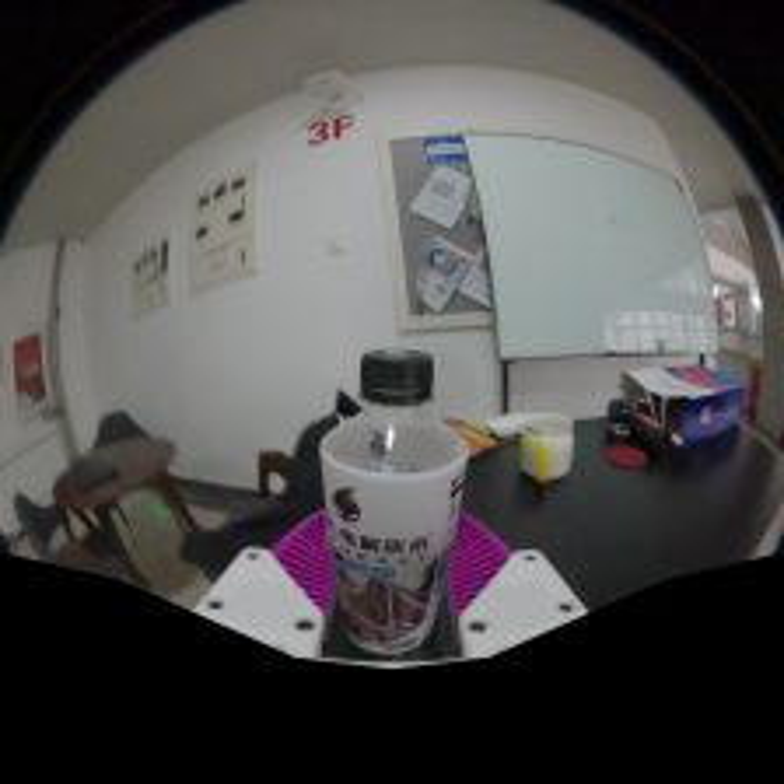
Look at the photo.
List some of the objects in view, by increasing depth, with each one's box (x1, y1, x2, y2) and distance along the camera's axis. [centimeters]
1. black plastic object: [360, 350, 434, 406]; 10.1 cm
2. white jar: [518, 413, 574, 483]; 39.4 cm
3. red round lid: [606, 444, 648, 469]; 42.6 cm
4. black plastic object: [609, 399, 672, 448]; 43.7 cm
5. dark chair: [182, 392, 360, 581]; 61.4 cm
6. whiteboard: [466, 133, 718, 360]; 80.7 cm
7. gray bulletin board: [378, 133, 494, 332]; 116.7 cm
8. white paper sheet: [410, 164, 472, 228]; 119.5 cm
9. white paper sheet: [416, 238, 472, 312]; 126.8 cm
10. white paper sheet: [458, 248, 494, 308]; 127.1 cm

